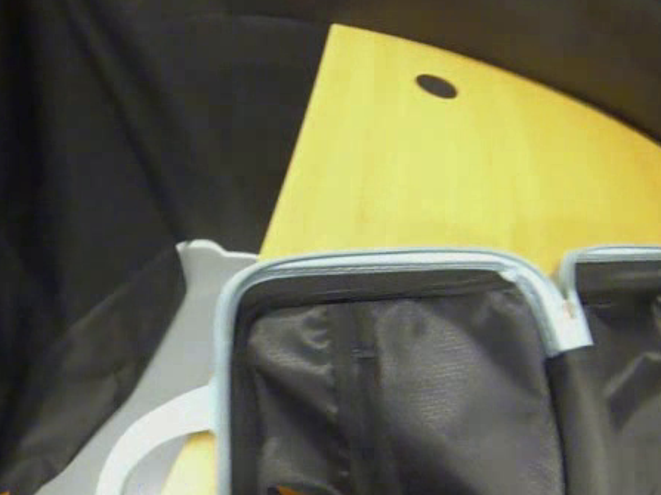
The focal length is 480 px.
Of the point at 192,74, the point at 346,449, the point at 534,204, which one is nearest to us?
the point at 346,449

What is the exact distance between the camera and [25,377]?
25.66 inches

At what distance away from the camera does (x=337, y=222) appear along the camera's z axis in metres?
0.402

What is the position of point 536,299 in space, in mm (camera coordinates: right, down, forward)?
(148, 33, 309)

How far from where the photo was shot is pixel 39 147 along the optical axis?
0.570 meters

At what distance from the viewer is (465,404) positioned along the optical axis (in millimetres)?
269

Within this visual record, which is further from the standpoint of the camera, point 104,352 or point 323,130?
point 104,352

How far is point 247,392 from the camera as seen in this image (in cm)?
23.7

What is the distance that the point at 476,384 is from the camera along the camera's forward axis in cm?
27.8

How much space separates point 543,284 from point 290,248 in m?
0.196

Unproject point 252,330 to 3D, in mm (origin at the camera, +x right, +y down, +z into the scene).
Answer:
(-45, 55, 269)

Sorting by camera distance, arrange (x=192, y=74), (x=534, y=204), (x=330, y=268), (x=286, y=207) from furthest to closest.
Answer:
(x=192, y=74) → (x=534, y=204) → (x=286, y=207) → (x=330, y=268)

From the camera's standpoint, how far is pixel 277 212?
0.396 meters

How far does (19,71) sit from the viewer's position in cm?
48.3

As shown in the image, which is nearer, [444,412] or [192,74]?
[444,412]

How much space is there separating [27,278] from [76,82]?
1.166 feet

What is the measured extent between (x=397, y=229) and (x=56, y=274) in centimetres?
58.1

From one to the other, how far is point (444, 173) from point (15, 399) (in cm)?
76.5

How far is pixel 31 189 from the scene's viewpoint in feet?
1.870

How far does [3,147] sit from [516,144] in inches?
24.69

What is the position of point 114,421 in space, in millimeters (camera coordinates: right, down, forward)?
(-442, 425, 863)

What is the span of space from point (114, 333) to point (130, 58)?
0.596 meters

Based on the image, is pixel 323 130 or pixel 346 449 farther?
pixel 323 130
